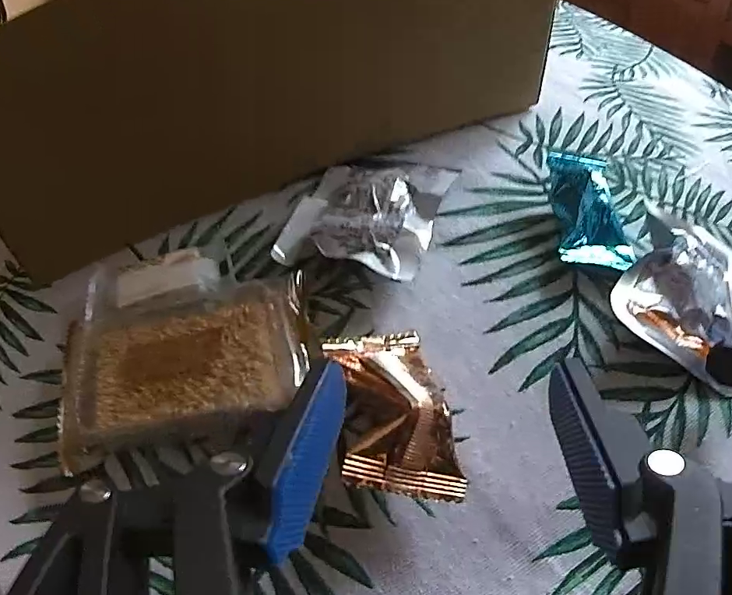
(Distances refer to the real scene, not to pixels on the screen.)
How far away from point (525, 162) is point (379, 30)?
0.334 feet

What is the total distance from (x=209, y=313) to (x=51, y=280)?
111 mm

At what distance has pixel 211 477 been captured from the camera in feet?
0.260

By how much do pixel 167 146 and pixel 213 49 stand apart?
0.046 meters

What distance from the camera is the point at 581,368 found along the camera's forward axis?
0.103m

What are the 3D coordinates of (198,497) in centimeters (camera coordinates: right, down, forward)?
(-3.0, 3.4, 7.4)

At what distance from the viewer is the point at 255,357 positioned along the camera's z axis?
0.150 m

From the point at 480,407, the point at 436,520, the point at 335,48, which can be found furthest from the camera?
the point at 335,48

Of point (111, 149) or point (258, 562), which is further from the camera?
point (111, 149)

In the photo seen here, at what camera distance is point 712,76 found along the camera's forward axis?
940 mm

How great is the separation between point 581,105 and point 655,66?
123 mm

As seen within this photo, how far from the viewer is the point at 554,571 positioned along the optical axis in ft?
0.376

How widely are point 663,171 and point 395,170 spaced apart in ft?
0.494

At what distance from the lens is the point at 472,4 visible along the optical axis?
189mm

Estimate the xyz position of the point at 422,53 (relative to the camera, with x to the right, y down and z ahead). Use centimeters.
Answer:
(2.3, -11.4, 20.2)

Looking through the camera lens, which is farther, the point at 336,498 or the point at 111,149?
the point at 111,149

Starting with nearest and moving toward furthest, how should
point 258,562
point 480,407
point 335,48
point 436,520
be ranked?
point 258,562 → point 436,520 → point 480,407 → point 335,48

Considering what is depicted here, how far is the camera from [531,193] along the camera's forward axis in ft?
0.703

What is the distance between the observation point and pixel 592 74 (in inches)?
11.54

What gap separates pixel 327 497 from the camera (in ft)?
0.456

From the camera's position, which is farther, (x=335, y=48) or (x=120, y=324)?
(x=335, y=48)

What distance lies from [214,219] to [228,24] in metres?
0.092

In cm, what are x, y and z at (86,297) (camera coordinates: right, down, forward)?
(-13.1, 0.4, 19.5)
